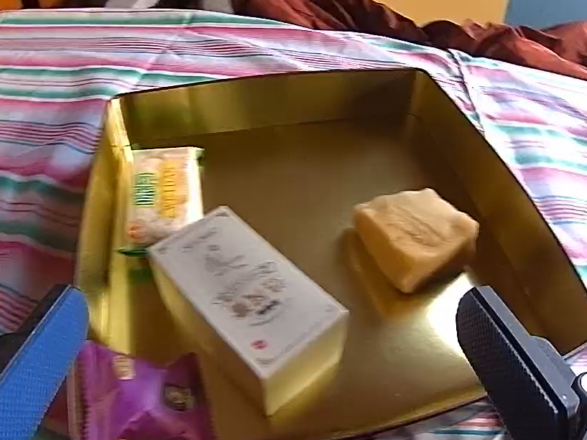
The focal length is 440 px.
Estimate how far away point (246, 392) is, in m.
0.201
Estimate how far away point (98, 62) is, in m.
0.483
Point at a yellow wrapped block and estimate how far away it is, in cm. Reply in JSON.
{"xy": [414, 237], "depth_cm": 25.1}
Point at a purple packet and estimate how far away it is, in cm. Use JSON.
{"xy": [138, 399], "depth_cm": 17.2}
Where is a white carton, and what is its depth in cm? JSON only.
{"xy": [249, 298], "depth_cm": 19.8}
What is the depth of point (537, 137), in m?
0.393
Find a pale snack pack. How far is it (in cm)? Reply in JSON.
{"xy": [163, 194], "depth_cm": 29.8}
